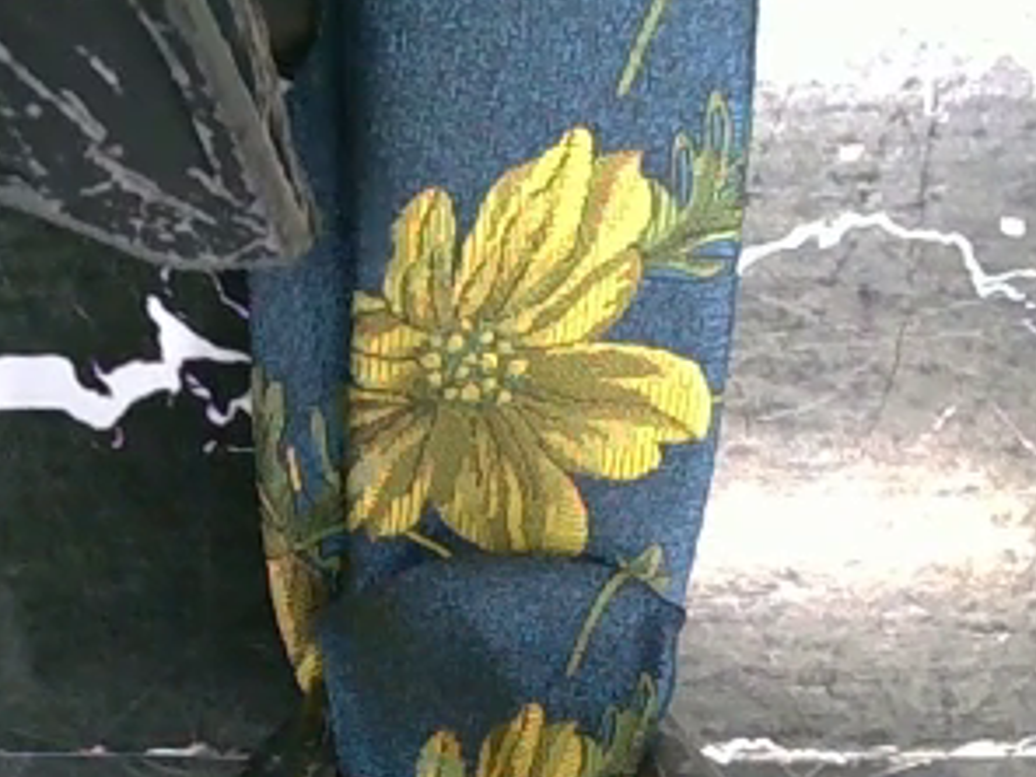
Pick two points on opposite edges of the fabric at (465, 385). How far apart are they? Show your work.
True span ≈ 4.5 cm
Endpoints: (257, 379), (719, 393)
Span in the image = √((719 - 257)² + (393 - 379)²) = 462 px
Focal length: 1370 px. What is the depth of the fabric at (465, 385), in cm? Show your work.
Depth = focal length × true span / span in the image = 1370 × 4.5 / 462 = 13.3 cm
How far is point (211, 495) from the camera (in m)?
0.14
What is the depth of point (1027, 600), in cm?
15.4
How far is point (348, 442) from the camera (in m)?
0.13
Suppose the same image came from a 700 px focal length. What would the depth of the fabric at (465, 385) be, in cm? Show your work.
Depth = focal length × true span / span in the image = 700 × 4.5 / 462 = 6.8 cm
